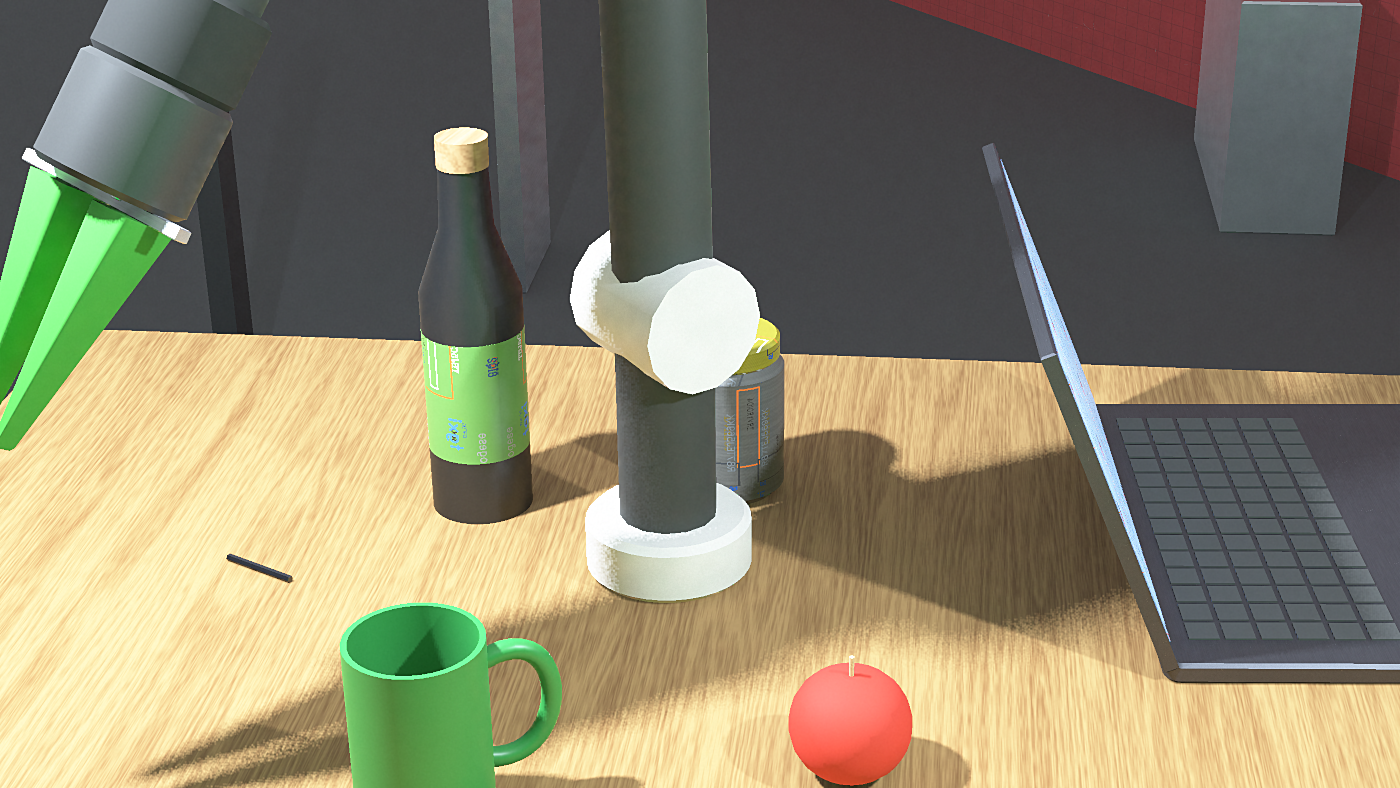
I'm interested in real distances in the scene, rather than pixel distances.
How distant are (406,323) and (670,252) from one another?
2.613m

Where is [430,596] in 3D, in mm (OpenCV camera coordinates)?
(-150, 113, 1217)

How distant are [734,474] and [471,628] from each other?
0.315m

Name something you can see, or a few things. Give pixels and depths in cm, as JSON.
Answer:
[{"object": "mug", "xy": [435, 707], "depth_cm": 97.2}, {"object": "laptop", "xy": [1236, 514], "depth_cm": 126.4}]

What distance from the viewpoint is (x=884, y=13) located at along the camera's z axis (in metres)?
5.408

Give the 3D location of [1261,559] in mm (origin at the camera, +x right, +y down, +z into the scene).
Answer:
(314, 93, 1219)

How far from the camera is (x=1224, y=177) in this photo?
13.107ft

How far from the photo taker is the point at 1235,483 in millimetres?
1299

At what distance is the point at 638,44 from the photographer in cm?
108.7

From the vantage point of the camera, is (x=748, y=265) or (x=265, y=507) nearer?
(x=265, y=507)

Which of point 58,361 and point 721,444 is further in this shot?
point 721,444

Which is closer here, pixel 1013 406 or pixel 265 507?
pixel 265 507

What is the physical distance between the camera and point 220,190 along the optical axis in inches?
127.54

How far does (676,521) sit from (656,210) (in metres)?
0.184

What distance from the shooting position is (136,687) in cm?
113.7

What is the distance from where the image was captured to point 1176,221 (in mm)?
4092

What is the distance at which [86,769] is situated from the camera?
3.514 ft

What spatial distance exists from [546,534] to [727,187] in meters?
3.053
